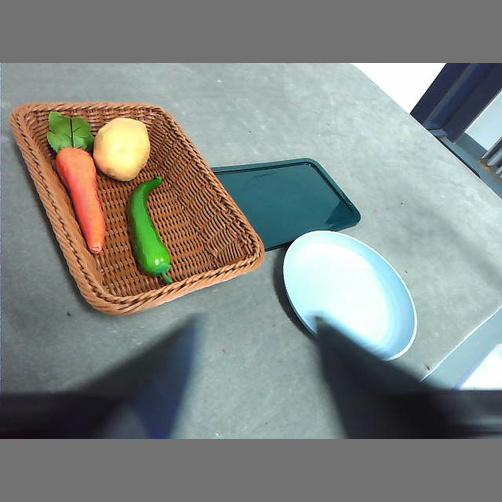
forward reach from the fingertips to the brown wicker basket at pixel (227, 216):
0.30 m
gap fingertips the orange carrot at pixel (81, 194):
0.33 m
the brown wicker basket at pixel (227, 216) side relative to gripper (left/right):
left
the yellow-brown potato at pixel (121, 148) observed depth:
0.42 m
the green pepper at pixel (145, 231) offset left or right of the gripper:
left 0.12 m
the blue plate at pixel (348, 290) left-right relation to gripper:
right
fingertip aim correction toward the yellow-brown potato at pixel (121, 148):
left 0.16 m, up 0.04 m
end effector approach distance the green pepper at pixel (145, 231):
0.26 m
